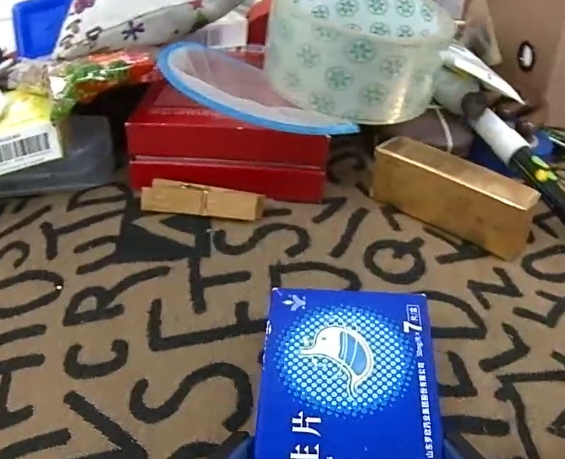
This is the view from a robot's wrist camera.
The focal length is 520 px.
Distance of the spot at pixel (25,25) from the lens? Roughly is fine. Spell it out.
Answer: thirteen inches
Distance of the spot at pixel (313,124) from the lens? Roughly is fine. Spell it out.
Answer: eight inches
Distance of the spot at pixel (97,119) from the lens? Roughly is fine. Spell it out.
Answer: eleven inches
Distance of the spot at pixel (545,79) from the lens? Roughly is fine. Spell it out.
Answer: thirteen inches
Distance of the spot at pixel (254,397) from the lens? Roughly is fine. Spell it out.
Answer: seven inches
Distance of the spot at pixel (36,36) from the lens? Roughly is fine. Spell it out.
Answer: thirteen inches
